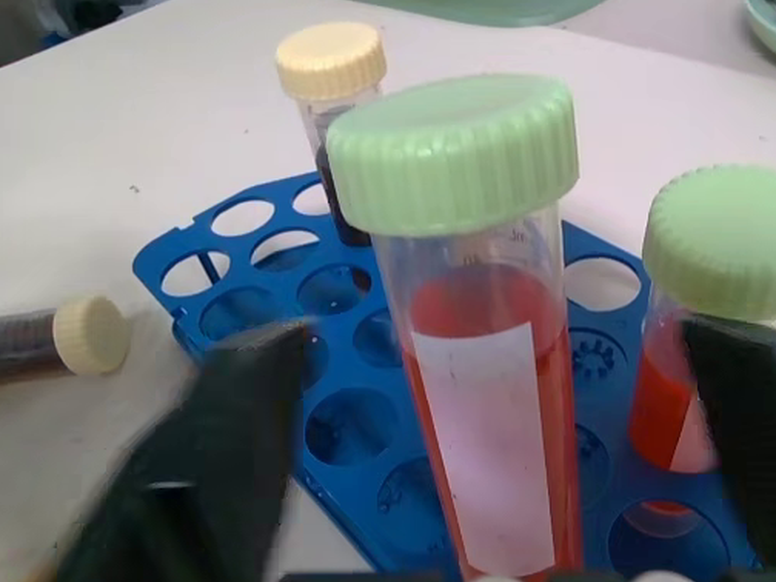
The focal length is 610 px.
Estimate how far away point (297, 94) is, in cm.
18.3
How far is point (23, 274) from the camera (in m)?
0.320
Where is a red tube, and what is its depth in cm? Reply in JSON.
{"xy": [665, 408], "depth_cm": 14.1}
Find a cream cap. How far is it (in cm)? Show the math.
Location: (97, 336)
Edges: (84, 299), (99, 374)
Apparent span = sqrt((99 - 84)**2 + (374 - 299)**2) = 76 px
Physical span ~ 3.1 cm
Depth = focal length * physical span / apparent span = 610 * 3.1 / 76 = 24.9 cm
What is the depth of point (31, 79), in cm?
49.9
